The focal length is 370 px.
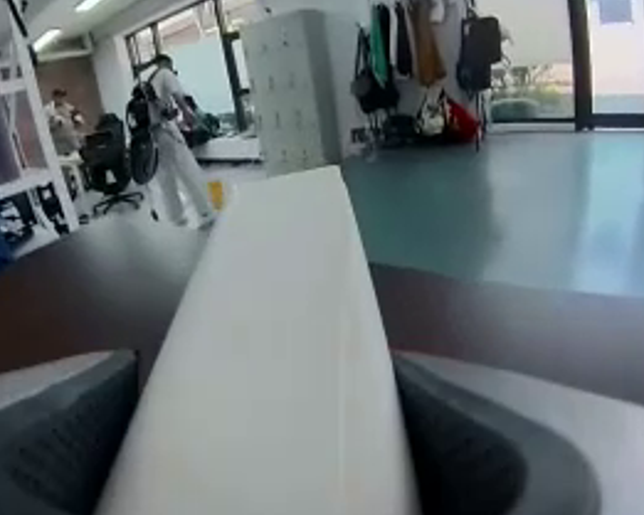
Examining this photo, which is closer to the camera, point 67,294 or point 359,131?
point 67,294

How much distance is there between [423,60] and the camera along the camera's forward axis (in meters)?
2.968

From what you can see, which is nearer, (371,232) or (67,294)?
(67,294)

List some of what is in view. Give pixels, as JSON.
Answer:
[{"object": "slab", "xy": [270, 417]}]

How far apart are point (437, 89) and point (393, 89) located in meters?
0.482

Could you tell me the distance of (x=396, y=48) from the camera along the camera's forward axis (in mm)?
3003

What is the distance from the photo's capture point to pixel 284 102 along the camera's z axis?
3.962 m

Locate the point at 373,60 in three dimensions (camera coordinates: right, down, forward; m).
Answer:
(0.546, -1.827, 3.198)

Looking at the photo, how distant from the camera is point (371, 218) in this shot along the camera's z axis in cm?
249.7

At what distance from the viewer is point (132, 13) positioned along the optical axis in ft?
14.266

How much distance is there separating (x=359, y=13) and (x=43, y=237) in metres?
3.627

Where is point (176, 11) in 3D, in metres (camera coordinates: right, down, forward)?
(-2.124, -3.662, 4.443)

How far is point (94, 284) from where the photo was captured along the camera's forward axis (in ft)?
1.257

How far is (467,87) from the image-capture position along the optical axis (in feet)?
10.144

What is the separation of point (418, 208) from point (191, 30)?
4674 mm

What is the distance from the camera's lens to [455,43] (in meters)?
3.035

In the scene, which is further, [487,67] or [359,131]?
[359,131]

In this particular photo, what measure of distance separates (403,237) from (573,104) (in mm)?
2614
